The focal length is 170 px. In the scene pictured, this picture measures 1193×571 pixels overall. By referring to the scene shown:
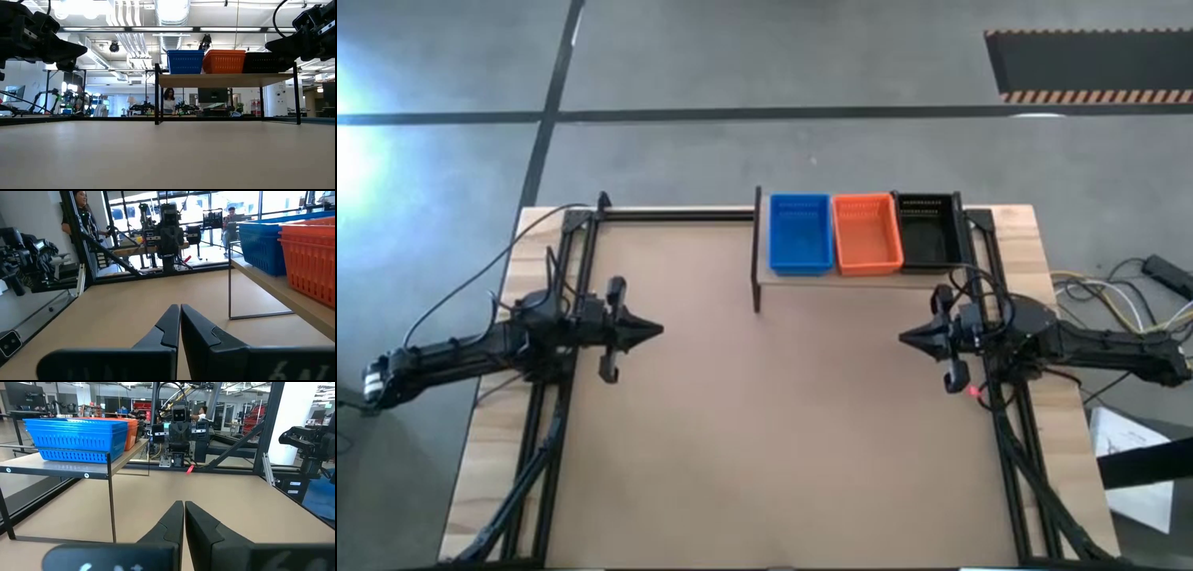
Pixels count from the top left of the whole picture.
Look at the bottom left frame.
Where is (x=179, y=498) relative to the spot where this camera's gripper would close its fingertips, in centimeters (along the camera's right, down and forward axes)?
(1.8, 3.7, 35.4)

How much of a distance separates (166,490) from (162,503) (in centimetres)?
7.3

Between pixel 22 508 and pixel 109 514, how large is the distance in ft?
0.610

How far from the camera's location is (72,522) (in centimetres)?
34.2

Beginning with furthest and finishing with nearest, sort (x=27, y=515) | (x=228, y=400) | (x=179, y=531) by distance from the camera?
(x=228, y=400) > (x=27, y=515) > (x=179, y=531)

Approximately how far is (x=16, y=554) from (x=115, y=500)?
0.676 ft

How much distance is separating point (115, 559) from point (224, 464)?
2.525ft

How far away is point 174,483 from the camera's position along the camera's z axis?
543 mm

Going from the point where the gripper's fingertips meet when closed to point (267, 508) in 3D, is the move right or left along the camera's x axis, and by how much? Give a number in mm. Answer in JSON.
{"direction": "right", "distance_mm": 256}

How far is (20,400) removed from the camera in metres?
2.244

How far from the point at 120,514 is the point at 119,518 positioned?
1.5 centimetres

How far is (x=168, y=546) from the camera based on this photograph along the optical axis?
0.035m

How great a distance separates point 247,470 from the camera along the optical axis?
2.294ft

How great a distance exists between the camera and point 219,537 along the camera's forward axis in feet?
0.202

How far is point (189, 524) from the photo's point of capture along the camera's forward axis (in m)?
0.087

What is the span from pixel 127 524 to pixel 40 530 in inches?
6.29

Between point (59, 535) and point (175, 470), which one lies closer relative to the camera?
point (59, 535)

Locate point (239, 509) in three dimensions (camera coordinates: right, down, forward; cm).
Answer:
(18.1, 8.2, 43.8)

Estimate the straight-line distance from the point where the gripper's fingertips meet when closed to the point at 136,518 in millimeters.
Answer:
283

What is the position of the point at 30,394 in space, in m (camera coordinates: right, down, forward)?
(-1.922, -1.158, 2.323)

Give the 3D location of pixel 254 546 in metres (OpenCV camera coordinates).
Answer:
(0.018, 0.014, 0.035)

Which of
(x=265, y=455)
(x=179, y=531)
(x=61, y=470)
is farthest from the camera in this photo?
(x=265, y=455)

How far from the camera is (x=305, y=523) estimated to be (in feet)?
1.325

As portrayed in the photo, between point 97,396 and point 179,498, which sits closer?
point 179,498

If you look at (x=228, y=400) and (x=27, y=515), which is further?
(x=228, y=400)

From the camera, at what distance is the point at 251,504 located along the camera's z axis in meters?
0.464

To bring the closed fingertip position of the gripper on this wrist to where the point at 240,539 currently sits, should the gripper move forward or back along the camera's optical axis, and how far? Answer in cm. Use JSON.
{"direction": "back", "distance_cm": 5.1}
